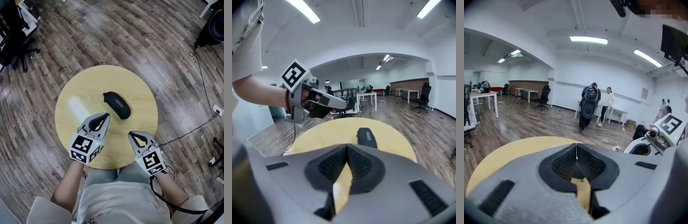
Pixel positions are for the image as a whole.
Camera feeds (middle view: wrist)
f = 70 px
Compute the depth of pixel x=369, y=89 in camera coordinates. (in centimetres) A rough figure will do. Looks like 248 centimetres.
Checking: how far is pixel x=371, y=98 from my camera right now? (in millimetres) Maybe 3493 millimetres.
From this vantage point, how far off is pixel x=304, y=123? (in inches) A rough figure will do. Depth: 93 inches.
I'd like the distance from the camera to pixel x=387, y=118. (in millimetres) Looks like 1844 millimetres.
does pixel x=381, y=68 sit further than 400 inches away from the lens No
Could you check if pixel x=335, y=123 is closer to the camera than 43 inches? Yes
